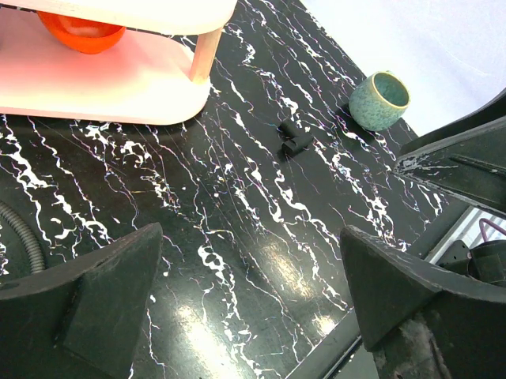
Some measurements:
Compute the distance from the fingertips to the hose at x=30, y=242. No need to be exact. around 0.33 meters
